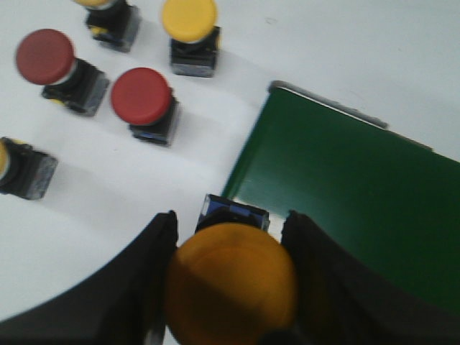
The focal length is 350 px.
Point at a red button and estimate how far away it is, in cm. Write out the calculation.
Location: (45, 57)
Edge pixels: (18, 70), (71, 43)
Apparent span = √((71 − 18)² + (70 − 43)²) = 59 px
Actual span ≈ 3.7 cm
Distance from the camera = focal length × actual span / apparent span = 350 × 3.7 / 59 = 21.9 cm
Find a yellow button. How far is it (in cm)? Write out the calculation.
Location: (189, 19)
Edge pixels: (162, 21), (215, 21)
Apparent span = 215 − 162 = 53 px
Actual span ≈ 3.5 cm
Distance from the camera = focal length × actual span / apparent span = 350 × 3.5 / 53 = 23.1 cm
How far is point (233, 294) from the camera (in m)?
0.095
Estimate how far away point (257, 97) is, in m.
0.305
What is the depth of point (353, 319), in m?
0.071
